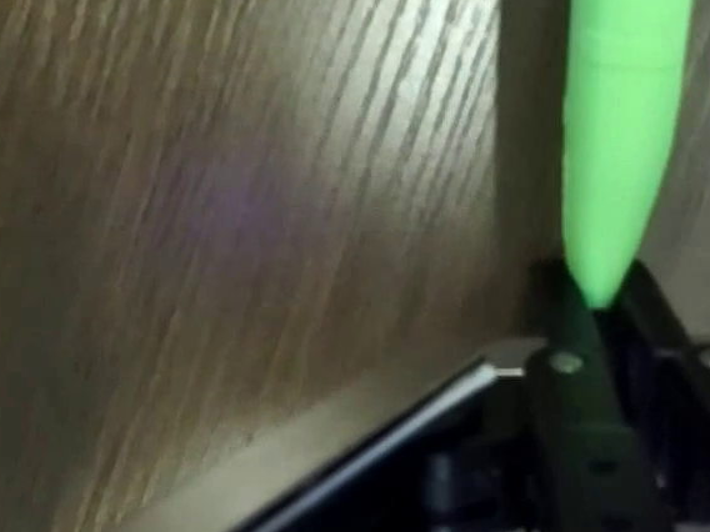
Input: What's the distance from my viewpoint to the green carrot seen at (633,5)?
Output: 139 millimeters
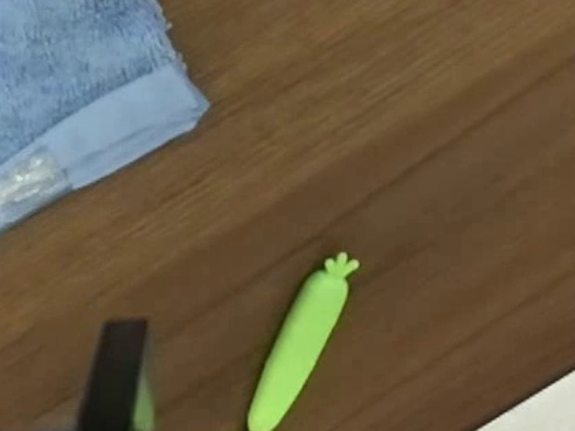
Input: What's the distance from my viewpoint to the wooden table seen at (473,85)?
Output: 443 millimeters
